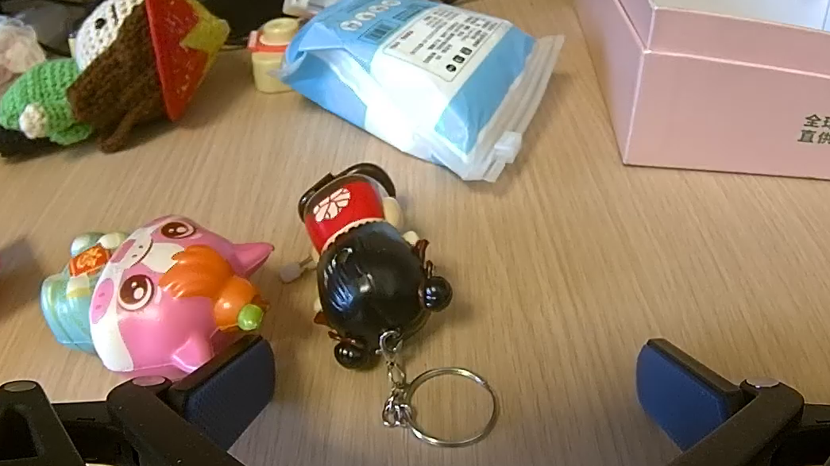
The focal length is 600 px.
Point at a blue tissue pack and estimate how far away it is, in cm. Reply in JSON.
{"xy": [420, 71], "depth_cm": 21.5}
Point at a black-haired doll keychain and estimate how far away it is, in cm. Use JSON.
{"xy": [372, 273], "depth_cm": 14.3}
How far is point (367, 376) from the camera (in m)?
0.157
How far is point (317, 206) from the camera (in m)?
0.170
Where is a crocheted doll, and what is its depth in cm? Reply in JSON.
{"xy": [126, 71], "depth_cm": 21.0}
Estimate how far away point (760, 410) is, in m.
0.082
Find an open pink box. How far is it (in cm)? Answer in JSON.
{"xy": [793, 78], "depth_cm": 20.0}
